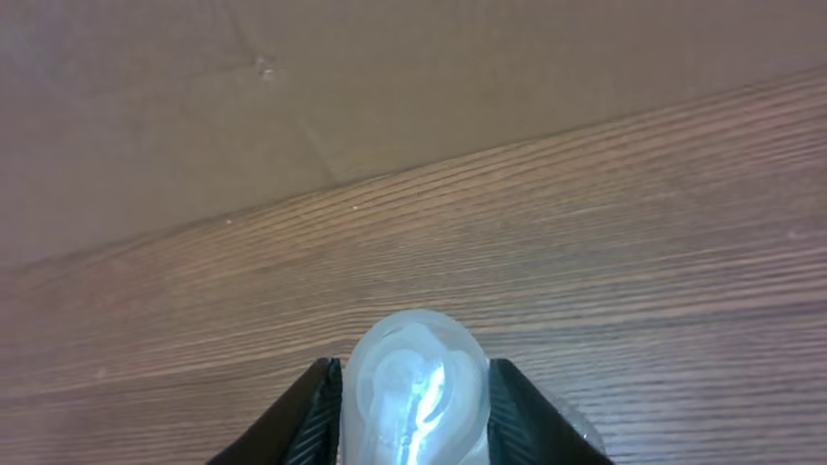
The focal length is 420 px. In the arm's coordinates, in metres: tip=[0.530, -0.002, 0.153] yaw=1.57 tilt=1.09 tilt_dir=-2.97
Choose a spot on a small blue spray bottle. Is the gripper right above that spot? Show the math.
Small blue spray bottle: at (414, 386)
Spot straight below the gripper: (412, 388)
Gap right in the image ~ 0.001 m
Gap up in the image ~ 0.000 m
Image right, in the arm's axes = (cos(yaw), sin(yaw)) = (cos(1.57), sin(1.57)) = (0.001, 1.000)
Image up, in the arm's axes = (-sin(yaw), cos(yaw)) = (-1.000, 0.001)
Move = gap right * image right + gap up * image up = 0.001 * (0.001, 1.000) + 0.000 * (-1.000, 0.001) = (0.000, 0.001) m
Target = tip + move = (0.530, -0.002) + (0.000, 0.001) = (0.530, -0.001) m
Distance to move = sqrt(0.000**2 + 0.001**2) = 0.001 m
Lined up (within 0.02 m)? 0.001 < 0.02, so yes
